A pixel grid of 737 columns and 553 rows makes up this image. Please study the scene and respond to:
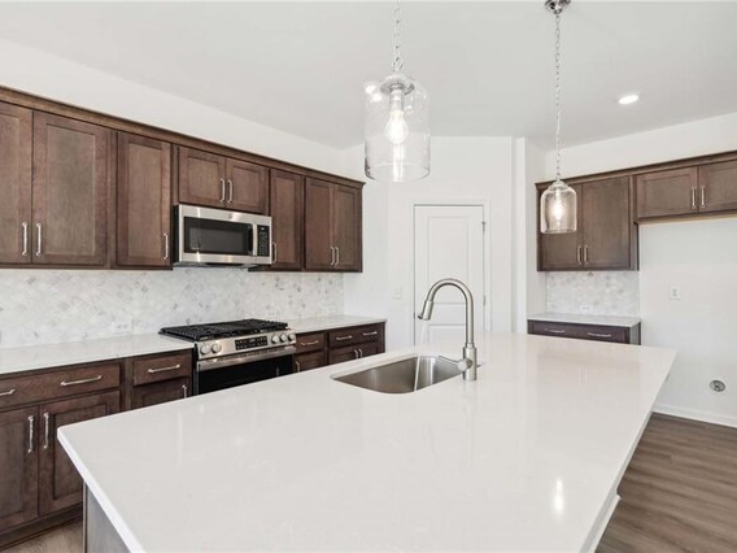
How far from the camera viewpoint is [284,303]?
12.9 feet

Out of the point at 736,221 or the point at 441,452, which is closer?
the point at 441,452

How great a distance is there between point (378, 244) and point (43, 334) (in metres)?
2.80

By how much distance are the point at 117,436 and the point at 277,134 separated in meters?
3.29

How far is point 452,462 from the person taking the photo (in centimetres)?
97

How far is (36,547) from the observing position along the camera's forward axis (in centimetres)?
201

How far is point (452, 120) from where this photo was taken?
3660 mm

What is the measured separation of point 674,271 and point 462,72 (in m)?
2.78

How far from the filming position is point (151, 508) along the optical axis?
0.77 meters

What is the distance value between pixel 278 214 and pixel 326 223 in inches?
22.4

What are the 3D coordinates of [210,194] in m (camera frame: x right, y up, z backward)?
(-1.14, 0.60, -3.00)

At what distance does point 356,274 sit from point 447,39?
2.49 meters

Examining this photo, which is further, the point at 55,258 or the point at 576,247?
the point at 576,247

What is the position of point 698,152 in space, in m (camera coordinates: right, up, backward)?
(2.89, 1.09, -3.75)

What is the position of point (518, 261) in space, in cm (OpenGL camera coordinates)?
(148, 15, -418)

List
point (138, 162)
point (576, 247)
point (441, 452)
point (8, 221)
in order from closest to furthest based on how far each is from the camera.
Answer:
point (441, 452)
point (8, 221)
point (138, 162)
point (576, 247)

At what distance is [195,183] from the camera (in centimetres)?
291

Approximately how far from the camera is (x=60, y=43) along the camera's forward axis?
2.41m

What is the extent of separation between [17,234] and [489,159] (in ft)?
12.2

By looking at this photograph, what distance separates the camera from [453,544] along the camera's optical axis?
0.68 metres

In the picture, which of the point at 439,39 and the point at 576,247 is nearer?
the point at 439,39

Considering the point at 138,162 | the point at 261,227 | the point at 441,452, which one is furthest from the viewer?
the point at 261,227

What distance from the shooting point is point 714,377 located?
12.3 ft
